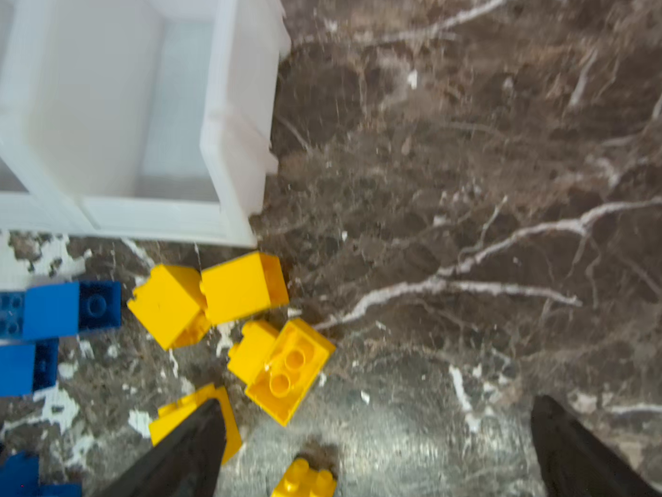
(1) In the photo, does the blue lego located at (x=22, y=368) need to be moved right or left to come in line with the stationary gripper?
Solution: Right
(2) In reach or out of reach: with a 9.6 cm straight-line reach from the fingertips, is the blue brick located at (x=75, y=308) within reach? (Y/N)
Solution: N
